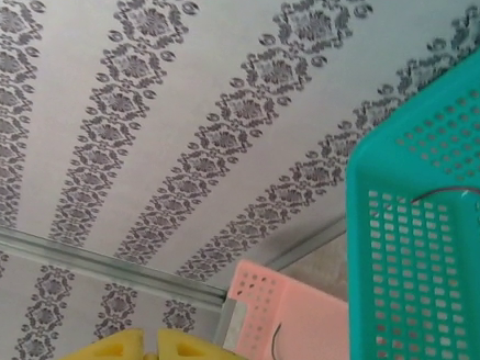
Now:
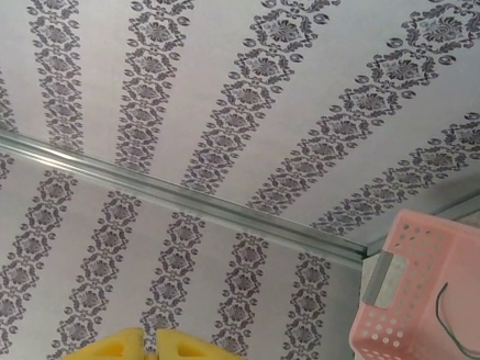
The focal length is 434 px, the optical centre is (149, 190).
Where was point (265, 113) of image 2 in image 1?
[116, 173]
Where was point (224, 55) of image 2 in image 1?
[70, 120]
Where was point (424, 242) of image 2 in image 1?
[259, 288]
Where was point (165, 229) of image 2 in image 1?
[33, 284]
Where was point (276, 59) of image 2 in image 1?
[117, 126]
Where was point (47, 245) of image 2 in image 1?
out of view
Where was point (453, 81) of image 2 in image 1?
[264, 150]
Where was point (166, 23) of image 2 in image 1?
[12, 90]
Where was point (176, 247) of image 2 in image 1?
[44, 301]
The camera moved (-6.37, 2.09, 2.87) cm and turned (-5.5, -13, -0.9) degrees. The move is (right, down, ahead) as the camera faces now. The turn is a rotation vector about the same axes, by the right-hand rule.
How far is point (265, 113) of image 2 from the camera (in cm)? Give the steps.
Match in image 1: (116, 173)
Lens distortion: small
Without the rotation = (116, 173) rotated by (5.5, 13, 0.9) degrees = (216, 131)
Disparity in x = 216 - 265 = -49 px
Pixels from centre = 216 - 149 = 67 px
Depth = (focal length · move right - pixels from centre · move ahead) / disparity = (434 · (-6.37) - 67 · 2.87) / (-49) = (-2764.58 - 192.29) / (-49) = -2956.87 / (-49) = 60.3 cm
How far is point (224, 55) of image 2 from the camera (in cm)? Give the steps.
Match in image 1: (70, 120)
Lens distortion: small
Without the rotation = (70, 120) rotated by (5.5, 13, 0.9) degrees = (170, 77)
Disparity in x = 170 - 224 = -54 px
Pixels from centre = 170 - 149 = 21 px
Depth = (focal length · move right - pixels from centre · move ahead) / disparity = (434 · (-6.37) - 21 · 2.87) / (-54) = (-2764.58 - 60.27) / (-54) = -2824.85 / (-54) = 52.3 cm
